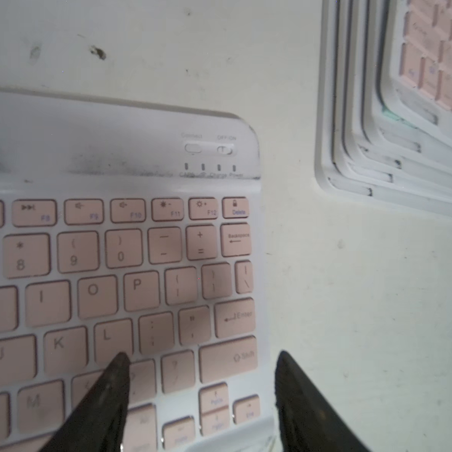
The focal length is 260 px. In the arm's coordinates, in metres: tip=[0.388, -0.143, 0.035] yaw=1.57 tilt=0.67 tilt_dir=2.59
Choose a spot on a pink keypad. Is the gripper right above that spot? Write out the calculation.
Pink keypad: at (74, 271)
Where the gripper would land: (189, 350)
Offset right in the image ≈ -0.044 m
Offset up in the image ≈ 0.032 m
Image right, in the arm's axes = (cos(yaw), sin(yaw)) = (cos(1.57), sin(1.57)) = (0.001, 1.000)
Image up, in the arm's axes = (-sin(yaw), cos(yaw)) = (-1.000, 0.001)
Move = offset right × image right + offset up × image up = -0.044 × (0.001, 1.000) + 0.032 × (-1.000, 0.001) = (-0.032, -0.044) m
Goal = tip + move = (0.388, -0.143) + (-0.032, -0.044) = (0.356, -0.187) m
Distance to move = √((-0.032)² + (-0.044)²) = 0.054 m
Lined up (within 0.02 m)? 0.054 ≥ 0.02, so no
